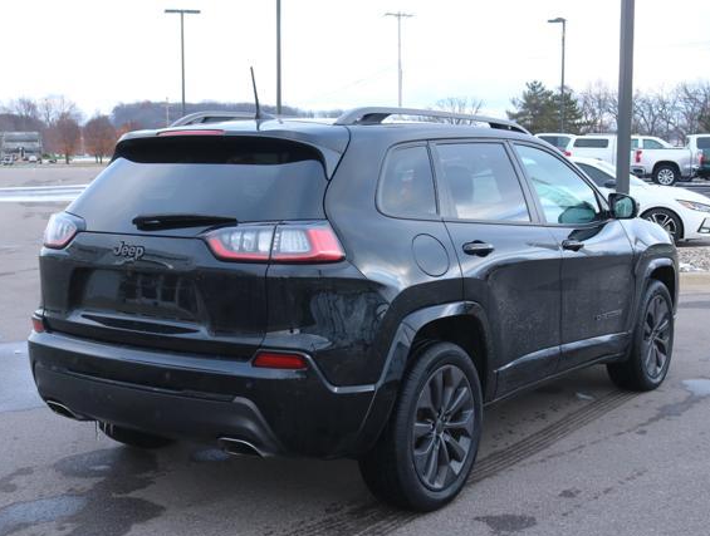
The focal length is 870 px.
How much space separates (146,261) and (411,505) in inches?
62.9

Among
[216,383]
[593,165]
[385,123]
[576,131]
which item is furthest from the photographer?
[576,131]

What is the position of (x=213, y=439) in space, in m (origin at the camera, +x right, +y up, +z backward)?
(-0.57, -0.69, -3.49)

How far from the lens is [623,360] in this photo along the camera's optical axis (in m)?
5.87

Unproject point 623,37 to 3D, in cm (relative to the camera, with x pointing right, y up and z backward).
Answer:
(330, 284, -1060)

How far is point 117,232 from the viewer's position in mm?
3759

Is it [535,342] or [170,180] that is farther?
[535,342]

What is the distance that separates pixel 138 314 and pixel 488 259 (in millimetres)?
1690

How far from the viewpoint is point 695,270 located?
36.8 feet

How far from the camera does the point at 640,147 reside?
32.4 m

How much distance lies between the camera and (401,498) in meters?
3.88

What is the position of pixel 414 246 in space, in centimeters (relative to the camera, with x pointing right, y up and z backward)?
(26, 9, -381)

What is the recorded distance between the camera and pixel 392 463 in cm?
377

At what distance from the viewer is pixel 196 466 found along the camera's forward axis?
4630mm

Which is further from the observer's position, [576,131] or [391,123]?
[576,131]

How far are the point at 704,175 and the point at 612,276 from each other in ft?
90.5

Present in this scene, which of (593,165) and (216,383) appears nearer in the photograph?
(216,383)

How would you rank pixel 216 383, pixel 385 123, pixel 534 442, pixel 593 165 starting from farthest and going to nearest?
pixel 593 165 → pixel 534 442 → pixel 385 123 → pixel 216 383

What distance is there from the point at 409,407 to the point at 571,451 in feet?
5.07

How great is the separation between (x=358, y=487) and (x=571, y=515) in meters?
1.03

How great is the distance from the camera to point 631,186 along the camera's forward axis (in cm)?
1482

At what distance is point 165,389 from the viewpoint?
3.50 m

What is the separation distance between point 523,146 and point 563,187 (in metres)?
0.48
